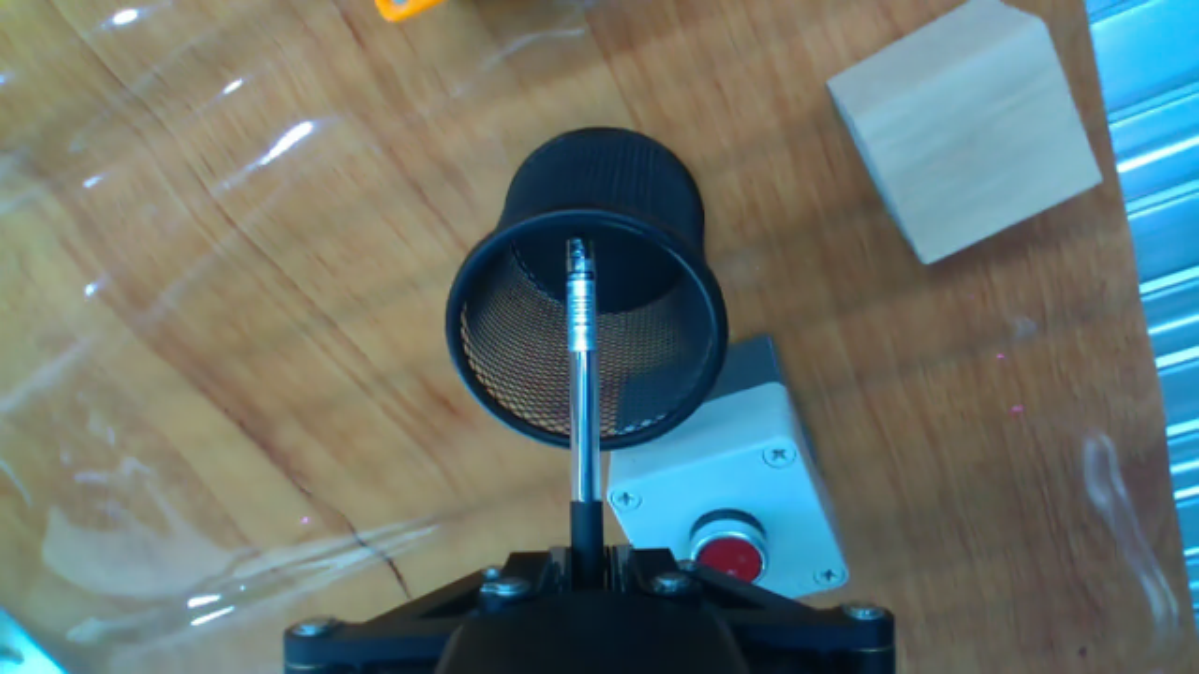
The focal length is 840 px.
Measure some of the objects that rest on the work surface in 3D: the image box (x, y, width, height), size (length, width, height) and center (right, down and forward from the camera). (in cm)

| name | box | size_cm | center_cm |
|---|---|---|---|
| black mesh pen holder | [446, 129, 281, 320] | [8.6, 8.5, 9.6] | [-0.1, -2.4, 30.6] |

